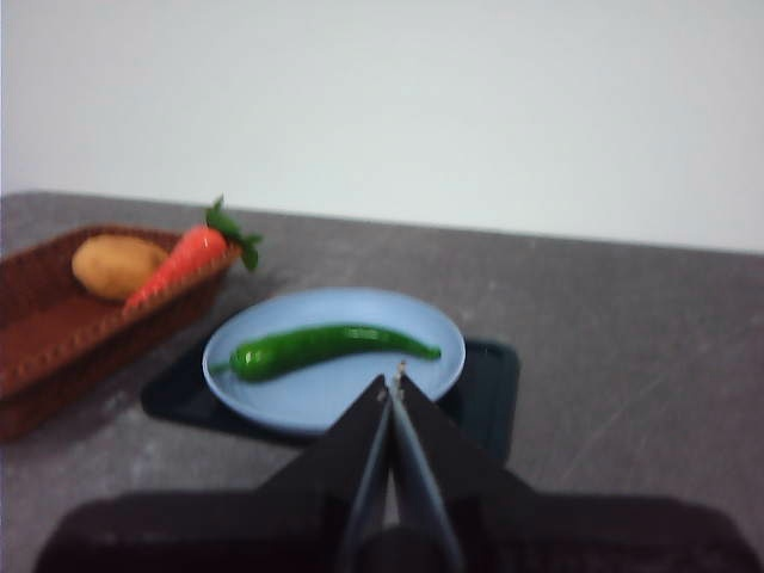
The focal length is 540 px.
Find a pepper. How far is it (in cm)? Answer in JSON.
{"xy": [260, 358], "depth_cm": 40.0}
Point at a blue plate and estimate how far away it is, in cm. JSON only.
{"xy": [303, 400], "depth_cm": 39.4}
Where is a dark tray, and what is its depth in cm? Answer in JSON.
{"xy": [479, 402], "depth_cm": 40.0}
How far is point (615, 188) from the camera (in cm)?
70.6
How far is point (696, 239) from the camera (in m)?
0.708
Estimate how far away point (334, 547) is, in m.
0.066
